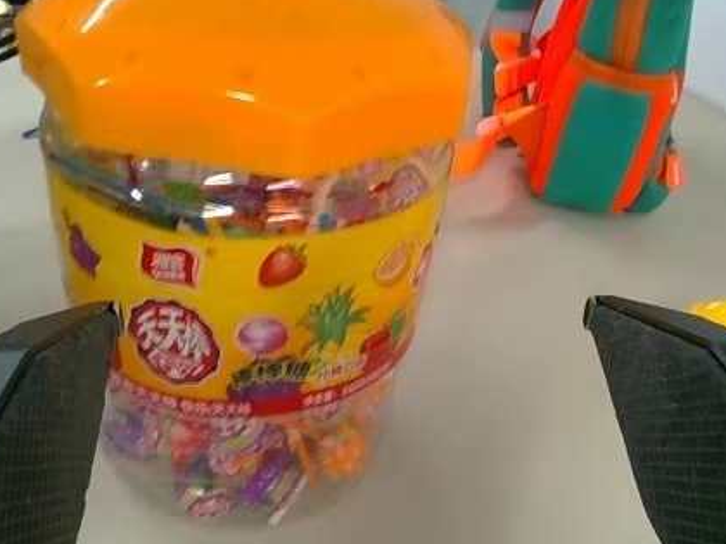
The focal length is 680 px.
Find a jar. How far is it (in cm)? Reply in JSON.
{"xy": [254, 85], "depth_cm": 15.2}
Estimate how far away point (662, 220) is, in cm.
48.3
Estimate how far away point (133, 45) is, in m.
0.15
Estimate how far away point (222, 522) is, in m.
0.25
